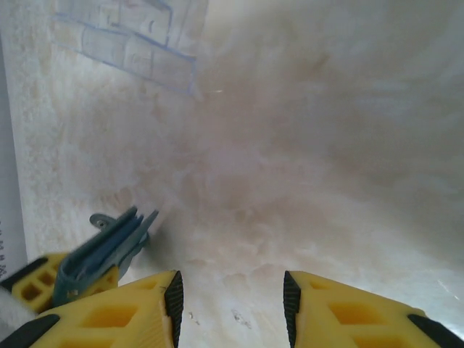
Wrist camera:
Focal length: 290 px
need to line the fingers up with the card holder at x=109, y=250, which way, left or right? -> left
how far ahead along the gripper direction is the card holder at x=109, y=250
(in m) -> approx. 0.076 m
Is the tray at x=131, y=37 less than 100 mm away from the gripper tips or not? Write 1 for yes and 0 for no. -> 0
